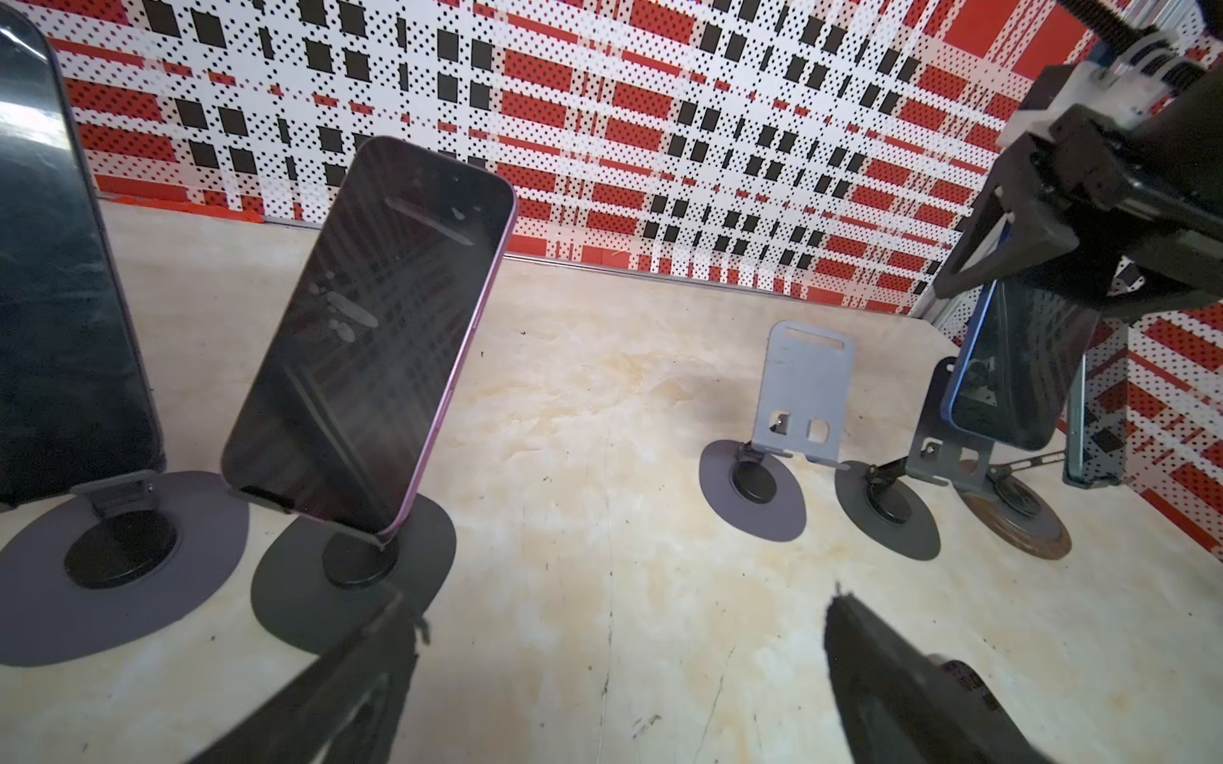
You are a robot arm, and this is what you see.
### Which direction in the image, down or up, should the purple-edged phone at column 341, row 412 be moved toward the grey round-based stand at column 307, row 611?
Down.

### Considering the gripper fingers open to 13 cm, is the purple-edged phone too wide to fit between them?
Nope.

